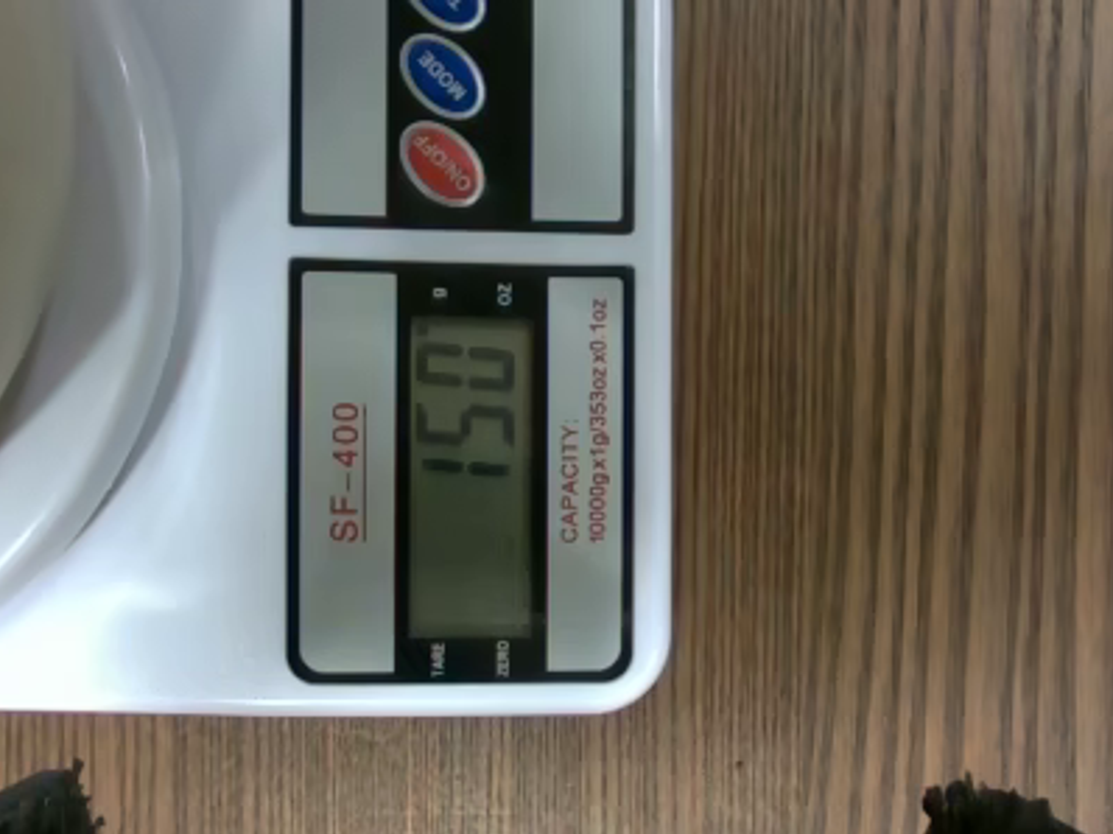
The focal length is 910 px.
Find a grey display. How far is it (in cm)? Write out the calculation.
Position in the image: (474, 435)
Edge pixels: (475, 320), (475, 636)
Apparent span = 636 − 320 = 316 px
Actual span ≈ 5.1 cm
Distance from the camera = focal length × actual span ÷ apparent span = 910 × 5.1 ÷ 316 = 14.7 cm
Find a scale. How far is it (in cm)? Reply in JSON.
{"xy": [300, 505], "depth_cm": 14.5}
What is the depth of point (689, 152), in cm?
16.5
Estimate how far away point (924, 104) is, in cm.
16.4
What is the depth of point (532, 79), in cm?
14.9
